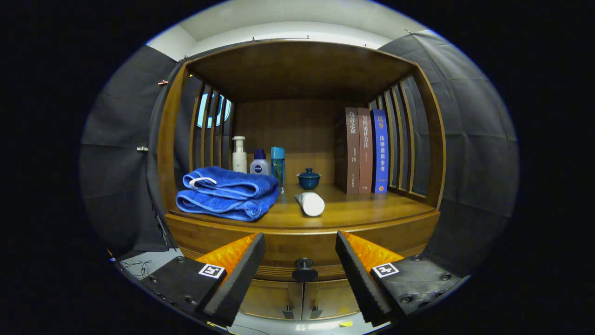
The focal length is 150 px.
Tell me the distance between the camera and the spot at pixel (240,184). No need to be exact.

25 cm

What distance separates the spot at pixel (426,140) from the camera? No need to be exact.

60 cm

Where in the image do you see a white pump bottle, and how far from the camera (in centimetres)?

(239,155), 40 cm

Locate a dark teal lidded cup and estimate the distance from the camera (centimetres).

(309,178), 42 cm

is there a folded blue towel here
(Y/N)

Y

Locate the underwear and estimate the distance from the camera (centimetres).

underwear not found

